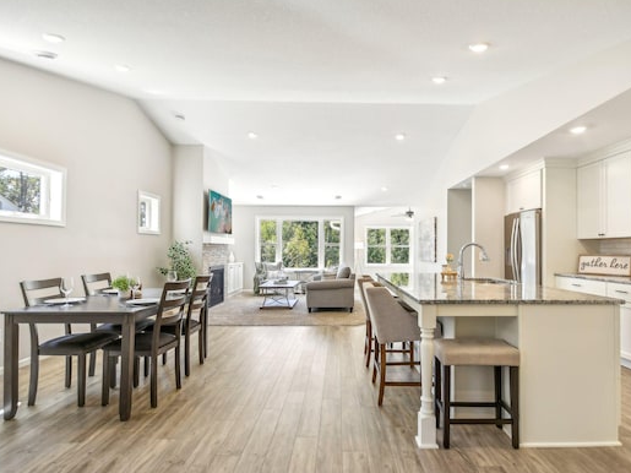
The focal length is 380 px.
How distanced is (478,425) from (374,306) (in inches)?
42.3

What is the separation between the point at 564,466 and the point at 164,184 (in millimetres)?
6718

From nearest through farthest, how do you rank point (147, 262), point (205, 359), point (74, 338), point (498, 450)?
point (498, 450), point (74, 338), point (205, 359), point (147, 262)

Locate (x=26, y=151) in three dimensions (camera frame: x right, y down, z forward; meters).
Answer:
(-2.97, -0.87, 4.14)

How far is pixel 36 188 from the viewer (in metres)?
4.37

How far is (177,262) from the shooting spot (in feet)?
21.8

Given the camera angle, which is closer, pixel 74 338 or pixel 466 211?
pixel 74 338

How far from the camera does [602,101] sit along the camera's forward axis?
291 centimetres

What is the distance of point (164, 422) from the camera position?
265 cm

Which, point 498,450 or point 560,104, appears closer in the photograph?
point 498,450

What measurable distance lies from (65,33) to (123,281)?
2.13 meters

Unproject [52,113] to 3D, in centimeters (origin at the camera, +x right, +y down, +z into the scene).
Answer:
(-291, -136, 444)

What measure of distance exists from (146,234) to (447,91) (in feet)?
16.4

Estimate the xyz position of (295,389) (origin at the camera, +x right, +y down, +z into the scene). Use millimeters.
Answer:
(-159, 1305, 3211)

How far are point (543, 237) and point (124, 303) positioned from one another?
4.65 metres

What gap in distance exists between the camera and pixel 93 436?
2459 millimetres

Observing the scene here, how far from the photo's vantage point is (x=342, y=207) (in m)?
11.3

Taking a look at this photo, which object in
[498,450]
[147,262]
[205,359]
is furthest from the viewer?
[147,262]

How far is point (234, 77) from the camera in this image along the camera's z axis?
4.28m

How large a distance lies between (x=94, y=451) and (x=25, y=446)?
45 centimetres

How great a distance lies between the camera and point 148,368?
3.77 meters

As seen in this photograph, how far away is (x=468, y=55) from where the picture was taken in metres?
3.38
